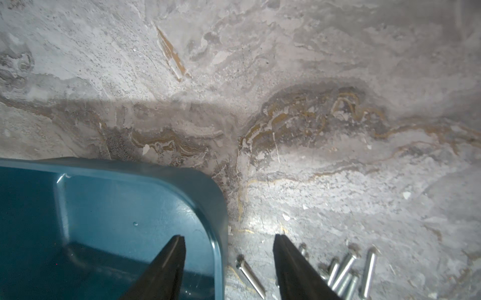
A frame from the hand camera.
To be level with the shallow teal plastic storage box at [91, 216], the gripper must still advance 9.3 centimeters.
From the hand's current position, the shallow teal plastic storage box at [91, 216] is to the left.
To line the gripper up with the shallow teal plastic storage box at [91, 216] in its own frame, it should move 18.1 centimeters left and 8.2 centimeters down.
